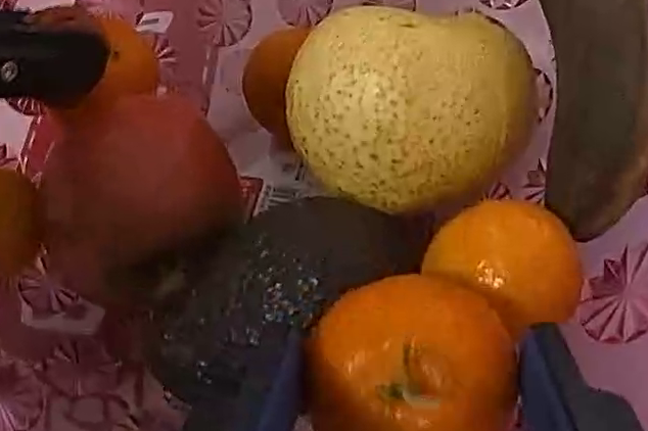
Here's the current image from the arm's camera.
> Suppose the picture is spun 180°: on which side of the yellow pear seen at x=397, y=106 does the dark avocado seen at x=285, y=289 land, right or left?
right
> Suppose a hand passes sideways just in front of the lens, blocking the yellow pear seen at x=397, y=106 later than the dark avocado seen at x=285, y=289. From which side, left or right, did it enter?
left
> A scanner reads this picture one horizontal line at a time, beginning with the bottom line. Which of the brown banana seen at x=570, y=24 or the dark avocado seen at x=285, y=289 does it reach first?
the dark avocado
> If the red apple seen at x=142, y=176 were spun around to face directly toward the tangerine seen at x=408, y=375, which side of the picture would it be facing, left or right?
right
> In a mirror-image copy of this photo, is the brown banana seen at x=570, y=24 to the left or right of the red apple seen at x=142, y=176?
left
